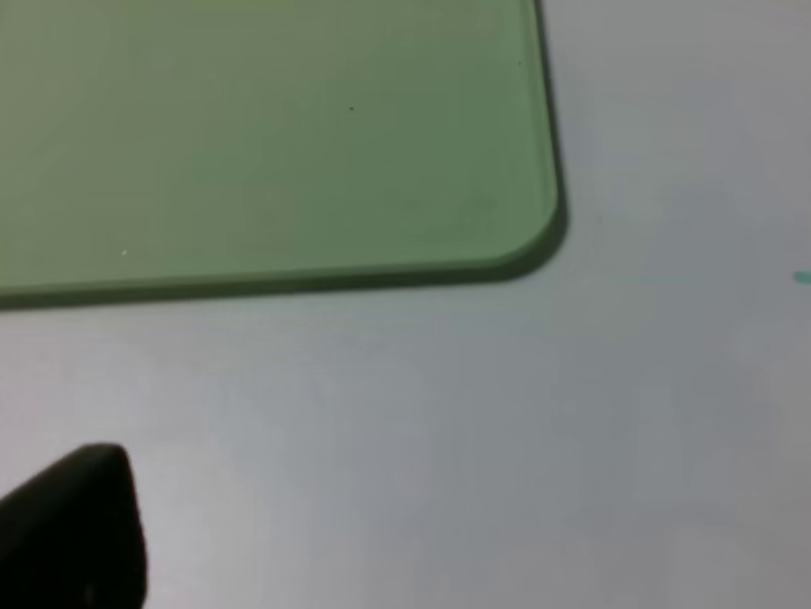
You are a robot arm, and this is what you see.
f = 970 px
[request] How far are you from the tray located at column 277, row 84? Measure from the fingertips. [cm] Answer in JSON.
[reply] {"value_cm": 34.9}
